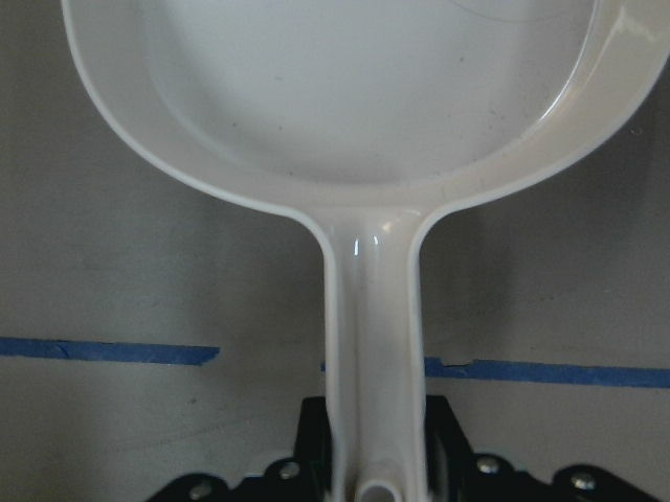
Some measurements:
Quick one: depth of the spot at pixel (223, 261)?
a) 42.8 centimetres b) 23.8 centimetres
b

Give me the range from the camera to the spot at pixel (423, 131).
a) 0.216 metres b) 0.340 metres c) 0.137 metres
a

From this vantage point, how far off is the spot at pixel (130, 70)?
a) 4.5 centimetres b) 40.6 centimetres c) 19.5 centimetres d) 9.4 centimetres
c

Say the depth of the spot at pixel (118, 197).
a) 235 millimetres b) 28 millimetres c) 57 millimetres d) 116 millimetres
a

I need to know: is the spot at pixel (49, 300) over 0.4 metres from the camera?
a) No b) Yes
a

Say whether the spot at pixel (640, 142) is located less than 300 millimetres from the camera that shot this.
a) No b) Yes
b

